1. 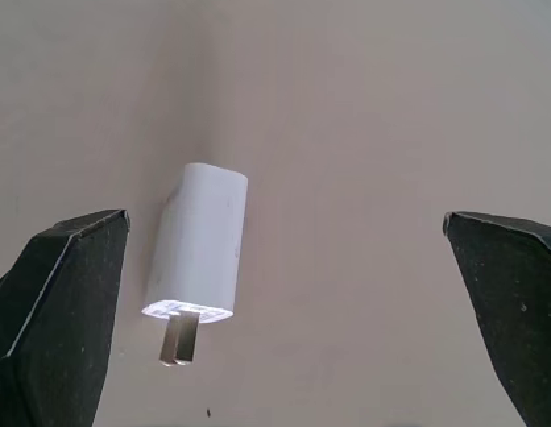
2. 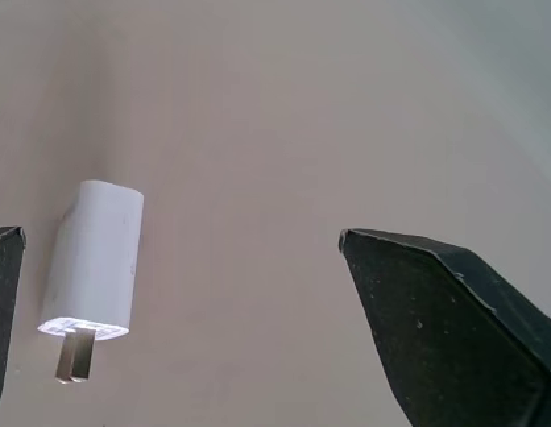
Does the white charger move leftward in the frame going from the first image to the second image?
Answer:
yes
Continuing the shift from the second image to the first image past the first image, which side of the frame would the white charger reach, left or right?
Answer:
right
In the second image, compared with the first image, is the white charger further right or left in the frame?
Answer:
left
